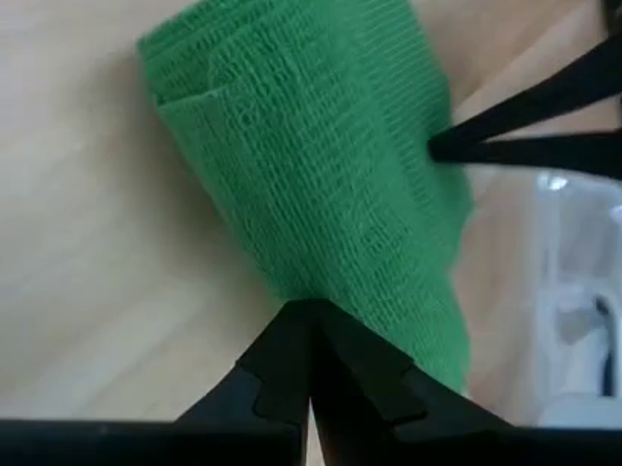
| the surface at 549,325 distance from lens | 28 cm |
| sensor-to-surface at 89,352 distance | 9 cm |
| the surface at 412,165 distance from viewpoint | 18 cm |
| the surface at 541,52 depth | 29 cm |
